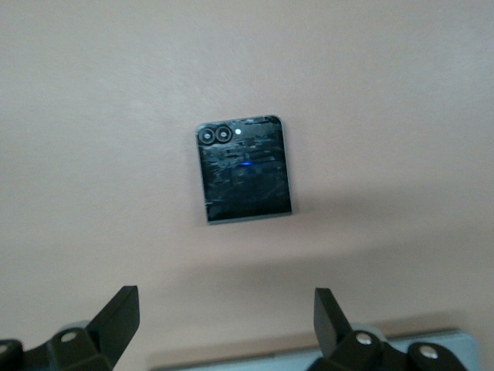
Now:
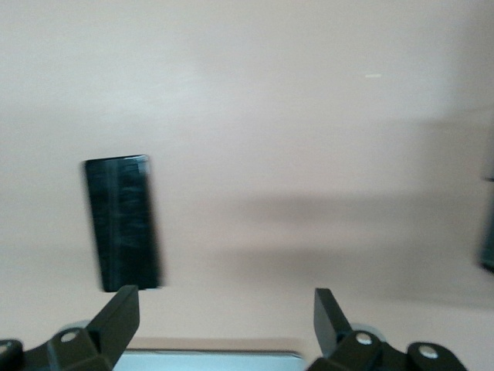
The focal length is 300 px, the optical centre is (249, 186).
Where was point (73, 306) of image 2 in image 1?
[159, 308]
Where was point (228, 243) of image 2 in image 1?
[354, 192]
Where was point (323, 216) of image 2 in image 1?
[476, 134]
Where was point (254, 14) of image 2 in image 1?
out of view
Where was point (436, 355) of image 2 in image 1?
on the gripper
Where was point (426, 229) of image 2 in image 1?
out of view
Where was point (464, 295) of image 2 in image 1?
out of view
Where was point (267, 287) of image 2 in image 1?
[412, 244]
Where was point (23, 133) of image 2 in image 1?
[69, 89]
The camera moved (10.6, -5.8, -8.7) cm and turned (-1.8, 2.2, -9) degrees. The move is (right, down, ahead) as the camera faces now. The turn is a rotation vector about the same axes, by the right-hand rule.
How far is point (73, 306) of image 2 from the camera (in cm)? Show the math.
Same point in image 1: (159, 308)
Lens distortion: small
Corrected for the turn = (159, 308) rotated by (1.8, -2.2, 9) degrees = (130, 282)
Parallax in x = 130 - 73 = 57 px
Pixels from centre = 130 - 249 = -119 px
Depth = (focal length * move right - pixels from centre * move ahead) / parallax = (300 * 10.6 - (-119) * (-8.7)) / 57 = (3180 - 1035.3) / 57 = 2144.7 / 57 = 37.6 cm
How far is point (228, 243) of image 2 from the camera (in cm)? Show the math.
Same point in image 1: (354, 192)
Lens distortion: small
Corrected for the turn = (354, 192) rotated by (1.8, -2.2, 9) degrees = (340, 198)
Parallax in x = 340 - 228 = 112 px
Pixels from centre = 340 - 249 = 91 px
Depth = (focal length * move right - pixels from centre * move ahead) / parallax = (300 * 10.6 - 91 * (-8.7)) / 112 = (3180 - (-791.7)) / 112 = 3971.7 / 112 = 35.5 cm
